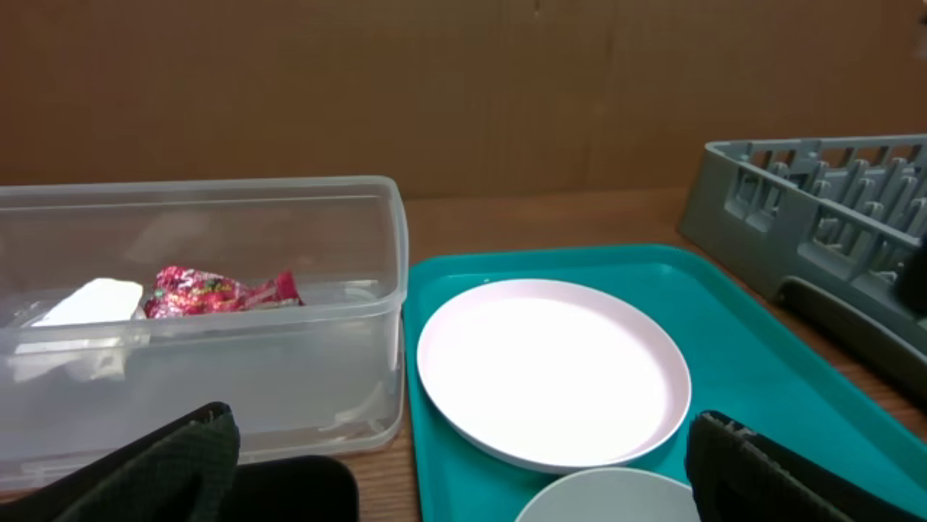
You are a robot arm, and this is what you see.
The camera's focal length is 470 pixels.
Q1. How far ahead of your fingertips is the plate at column 555, row 370, counting only the way the gripper faces?
[a] 0.200 m
[b] 0.304 m
A1. a

Q2. Say whether the arm needs to shift left or right to align with the plate at column 555, row 370.
[a] right
[b] left
A2. a

